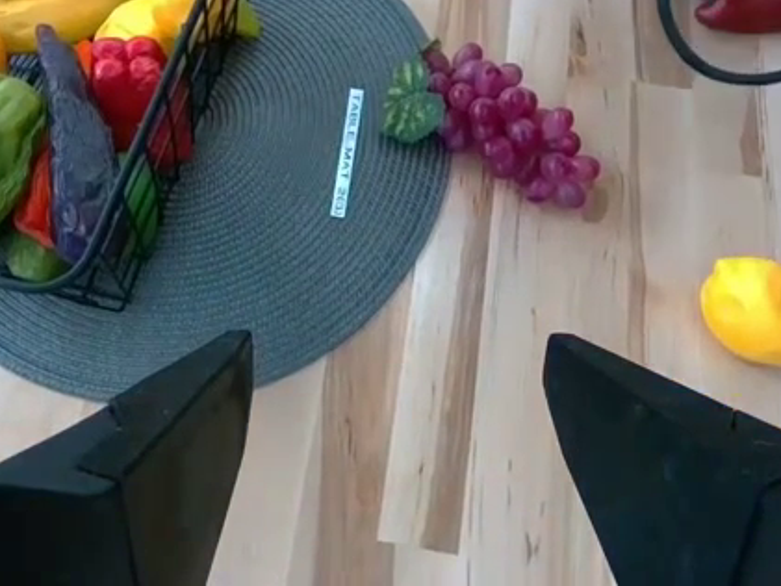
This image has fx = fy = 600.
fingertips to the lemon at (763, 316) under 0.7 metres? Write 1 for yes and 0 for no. 1
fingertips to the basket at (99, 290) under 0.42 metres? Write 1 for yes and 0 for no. 1
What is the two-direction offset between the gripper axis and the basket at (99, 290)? 0.168 metres to the left / 0.088 metres down
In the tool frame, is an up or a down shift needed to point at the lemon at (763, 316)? down
